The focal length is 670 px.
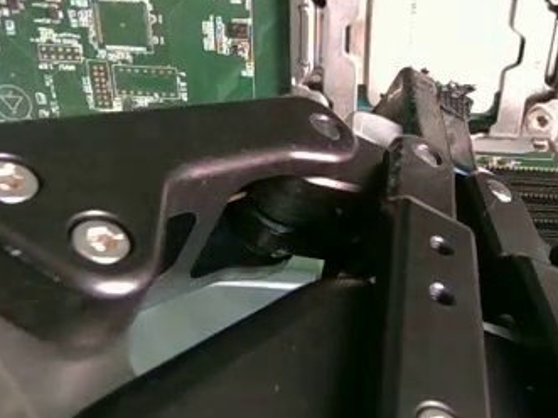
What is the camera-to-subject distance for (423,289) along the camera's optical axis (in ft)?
0.27

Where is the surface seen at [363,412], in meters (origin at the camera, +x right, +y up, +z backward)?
(0.009, -0.021, -0.070)

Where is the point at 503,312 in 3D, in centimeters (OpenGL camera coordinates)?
(3.4, -1.6, -9.8)

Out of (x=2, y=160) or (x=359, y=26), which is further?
(x=359, y=26)

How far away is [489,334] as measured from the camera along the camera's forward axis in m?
0.09

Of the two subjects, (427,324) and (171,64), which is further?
(171,64)

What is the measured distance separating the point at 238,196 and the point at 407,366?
0.155 feet

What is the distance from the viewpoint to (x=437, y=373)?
0.07m

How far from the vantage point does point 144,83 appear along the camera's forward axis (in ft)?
0.70

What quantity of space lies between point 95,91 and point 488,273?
0.499 ft

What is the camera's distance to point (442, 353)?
0.07 metres

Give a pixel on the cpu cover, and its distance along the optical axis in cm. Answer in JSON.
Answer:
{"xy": [324, 16], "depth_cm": 18.5}

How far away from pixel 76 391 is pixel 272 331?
0.83 inches

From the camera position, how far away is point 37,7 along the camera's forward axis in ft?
0.67

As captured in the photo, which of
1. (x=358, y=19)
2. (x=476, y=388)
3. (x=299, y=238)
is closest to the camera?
(x=476, y=388)

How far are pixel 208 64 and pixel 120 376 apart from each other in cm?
14.6

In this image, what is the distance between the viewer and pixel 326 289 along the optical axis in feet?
0.29

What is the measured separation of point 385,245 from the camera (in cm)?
9.5
